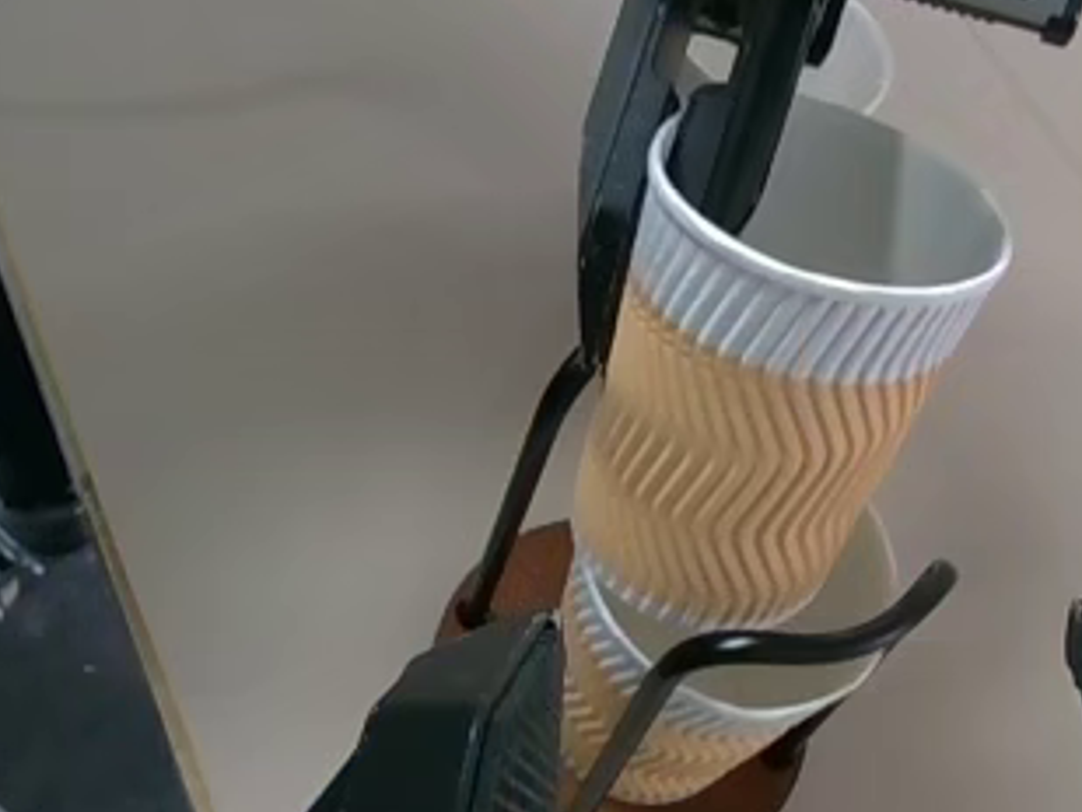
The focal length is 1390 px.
Someone directly behind the camera, looking where it looks, wants to face the paper cup. Should they turn right or left? -> right
Facing the lens head-on, would the paper cup be off to your right or left? -> left
